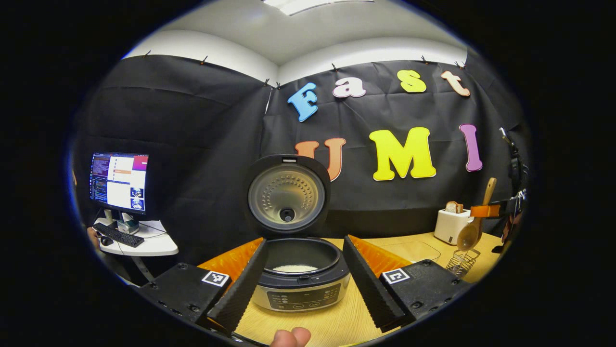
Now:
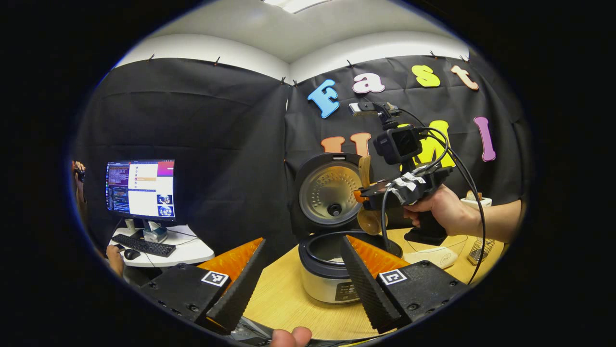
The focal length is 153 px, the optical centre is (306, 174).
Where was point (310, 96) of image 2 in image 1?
[290, 99]
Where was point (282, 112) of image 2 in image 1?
[261, 114]
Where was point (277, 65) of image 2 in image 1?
[266, 66]
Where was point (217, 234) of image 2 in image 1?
[186, 232]
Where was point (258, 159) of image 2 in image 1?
[231, 160]
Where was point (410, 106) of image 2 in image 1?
[390, 111]
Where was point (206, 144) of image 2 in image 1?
[182, 142]
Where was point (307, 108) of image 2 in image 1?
[286, 111]
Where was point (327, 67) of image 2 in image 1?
[314, 70]
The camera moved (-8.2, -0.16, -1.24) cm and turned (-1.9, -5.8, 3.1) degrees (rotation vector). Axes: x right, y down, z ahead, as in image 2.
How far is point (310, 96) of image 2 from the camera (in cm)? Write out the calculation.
Match in image 1: (290, 99)
Lens distortion: too large to triangulate
Depth by eye ≈ 101.9 cm
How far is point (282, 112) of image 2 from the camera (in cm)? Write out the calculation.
Match in image 1: (261, 114)
Lens distortion: too large to triangulate
Depth by eye ≈ 108.8 cm
